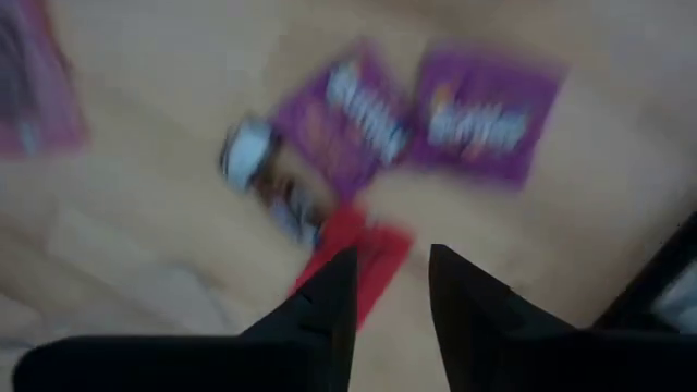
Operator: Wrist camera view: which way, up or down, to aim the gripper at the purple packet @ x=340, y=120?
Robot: up
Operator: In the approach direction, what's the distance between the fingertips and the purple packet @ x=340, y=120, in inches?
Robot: 4
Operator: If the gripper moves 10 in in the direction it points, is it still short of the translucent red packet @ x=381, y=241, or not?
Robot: nope
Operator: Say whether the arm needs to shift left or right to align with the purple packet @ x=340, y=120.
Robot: left
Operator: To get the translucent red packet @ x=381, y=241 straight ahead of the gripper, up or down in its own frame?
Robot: down
